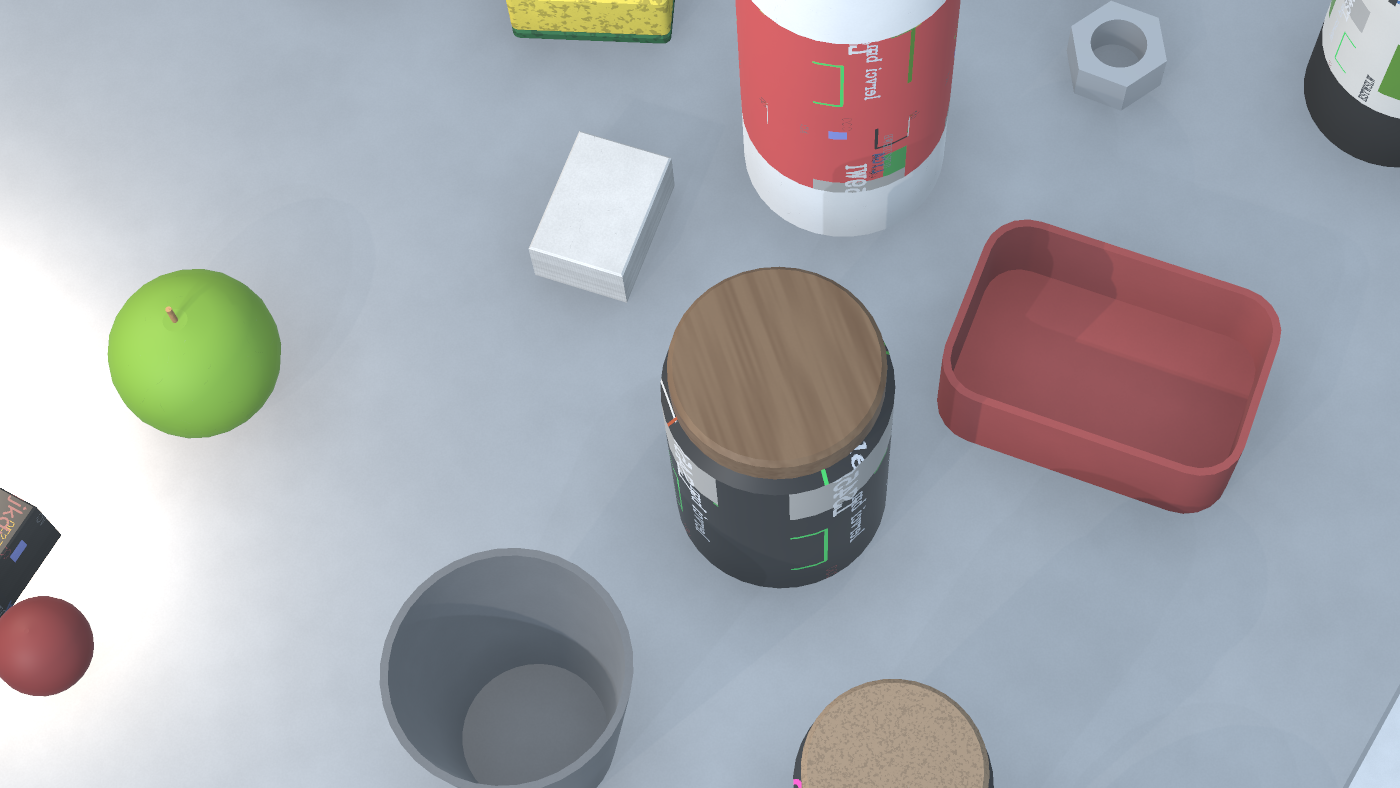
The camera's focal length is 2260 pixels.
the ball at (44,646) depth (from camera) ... 88 cm.
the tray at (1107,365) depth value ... 95 cm.
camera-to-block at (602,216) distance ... 96 cm.
